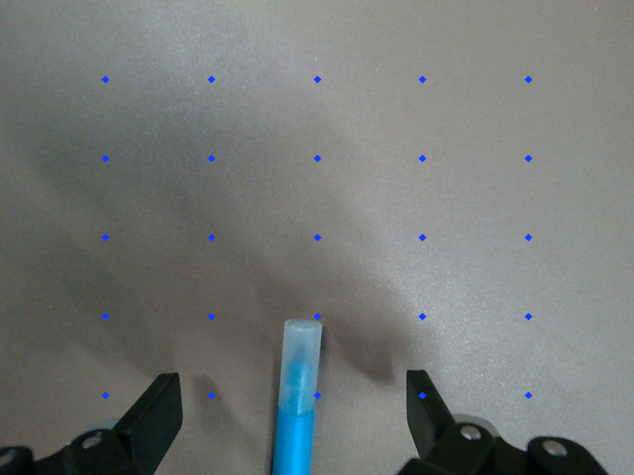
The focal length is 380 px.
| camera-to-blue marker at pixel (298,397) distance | 15.3 centimeters. |
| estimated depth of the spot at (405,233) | 16.0 centimeters. |
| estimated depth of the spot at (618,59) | 15.6 centimeters. |
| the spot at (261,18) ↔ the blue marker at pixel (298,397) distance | 15.5 centimeters. |
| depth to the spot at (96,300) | 16.1 centimeters. |
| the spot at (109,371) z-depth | 16.2 centimeters. |
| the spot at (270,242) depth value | 16.0 centimeters. |
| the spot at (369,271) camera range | 16.1 centimeters. |
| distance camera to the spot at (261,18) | 15.7 centimeters. |
